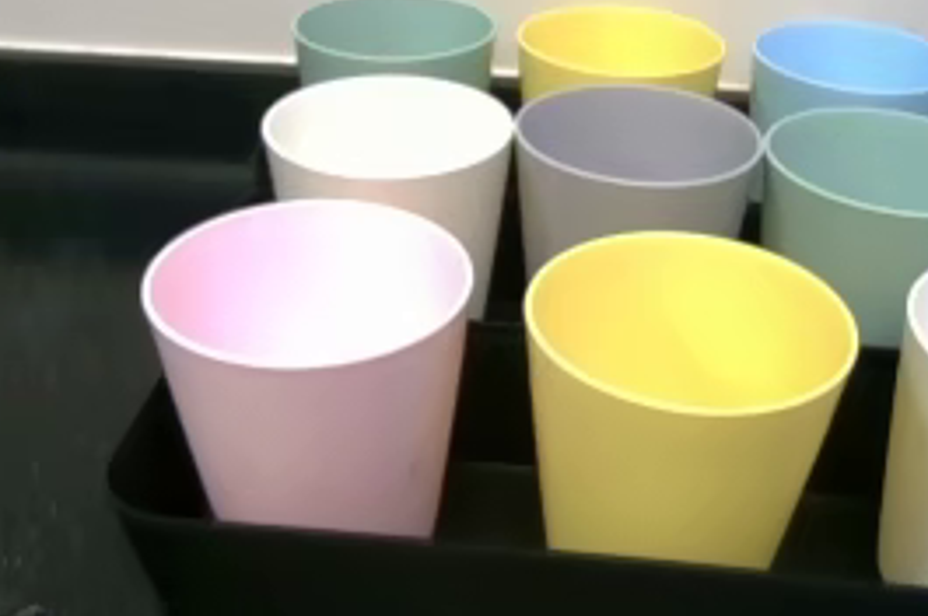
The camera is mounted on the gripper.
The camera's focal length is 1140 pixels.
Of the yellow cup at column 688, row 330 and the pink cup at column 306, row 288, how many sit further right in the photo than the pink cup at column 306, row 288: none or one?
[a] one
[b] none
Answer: a
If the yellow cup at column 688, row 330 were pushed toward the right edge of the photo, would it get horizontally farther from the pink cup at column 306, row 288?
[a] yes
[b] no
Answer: a
